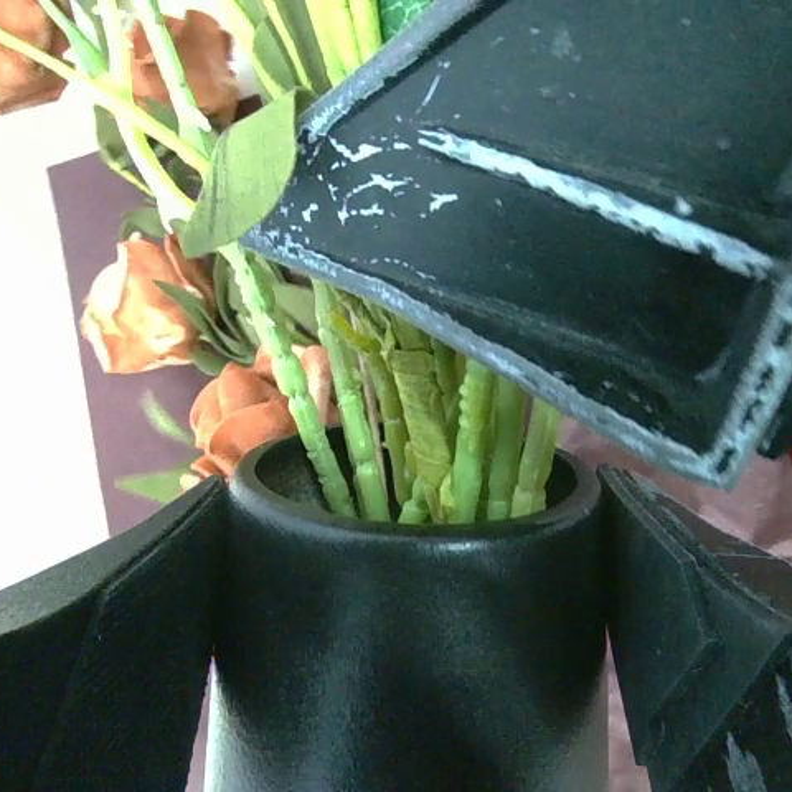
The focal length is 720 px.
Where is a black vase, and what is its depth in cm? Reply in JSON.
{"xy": [408, 677], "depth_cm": 10.2}
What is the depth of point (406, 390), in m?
0.12
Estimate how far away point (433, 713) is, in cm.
10.2
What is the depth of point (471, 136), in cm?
8.4
